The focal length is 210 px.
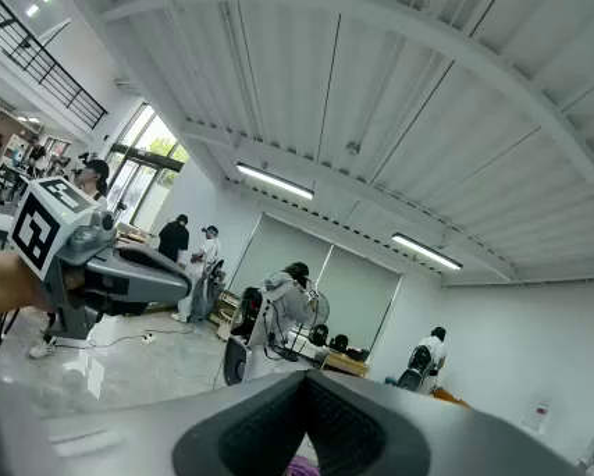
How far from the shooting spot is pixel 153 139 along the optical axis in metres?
5.780

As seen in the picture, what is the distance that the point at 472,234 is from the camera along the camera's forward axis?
7.863 feet

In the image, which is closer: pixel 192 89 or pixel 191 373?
pixel 191 373

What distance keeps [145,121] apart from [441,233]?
880.9cm

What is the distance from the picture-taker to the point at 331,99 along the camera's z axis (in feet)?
5.683

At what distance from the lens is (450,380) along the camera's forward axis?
2749 mm

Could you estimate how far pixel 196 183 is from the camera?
4.989 meters

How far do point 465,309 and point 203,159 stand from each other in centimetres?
590.6

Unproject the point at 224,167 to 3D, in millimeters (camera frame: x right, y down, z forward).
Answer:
(-1518, -1502, 4318)

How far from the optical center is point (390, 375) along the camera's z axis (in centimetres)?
396.7

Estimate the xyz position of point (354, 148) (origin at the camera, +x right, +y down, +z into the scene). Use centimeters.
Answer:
(59.6, -96.6, 215.5)

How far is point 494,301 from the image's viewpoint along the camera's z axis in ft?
8.897

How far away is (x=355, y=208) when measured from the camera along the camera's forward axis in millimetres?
3536

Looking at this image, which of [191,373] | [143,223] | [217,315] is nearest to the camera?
[191,373]

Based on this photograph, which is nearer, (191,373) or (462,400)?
(191,373)

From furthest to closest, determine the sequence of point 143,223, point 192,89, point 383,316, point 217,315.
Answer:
point 143,223 > point 383,316 > point 217,315 > point 192,89

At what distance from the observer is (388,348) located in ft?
13.606

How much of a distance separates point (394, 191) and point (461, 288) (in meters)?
3.039

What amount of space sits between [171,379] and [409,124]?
3262 millimetres

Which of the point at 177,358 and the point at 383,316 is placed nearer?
the point at 177,358

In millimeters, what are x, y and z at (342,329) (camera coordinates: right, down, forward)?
(1040, 2051, 4414)

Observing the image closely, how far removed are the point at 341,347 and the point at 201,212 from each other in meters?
4.491

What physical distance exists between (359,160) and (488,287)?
3.360 metres
